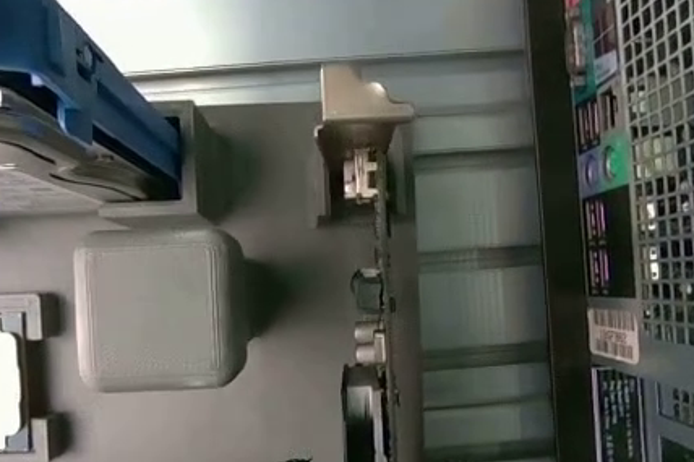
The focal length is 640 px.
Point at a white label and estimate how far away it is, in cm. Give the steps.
Position in the image: (610, 328)
Edge pixels: (612, 310), (612, 359)
Apparent span = 359 - 310 = 49 px
Physical span ≈ 1.8 cm
Distance from the camera = focal length · physical span / apparent span = 640 · 1.8 / 49 = 23.5 cm
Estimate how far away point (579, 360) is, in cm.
24.5
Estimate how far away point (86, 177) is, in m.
0.170
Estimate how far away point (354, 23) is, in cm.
25.6
